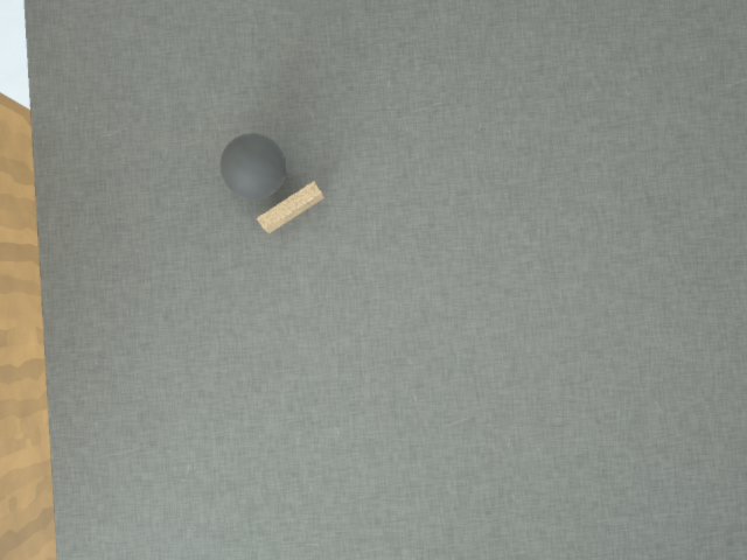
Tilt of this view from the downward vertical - 3 degrees
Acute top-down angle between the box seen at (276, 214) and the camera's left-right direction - 33 degrees
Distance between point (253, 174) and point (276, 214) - 5 centimetres
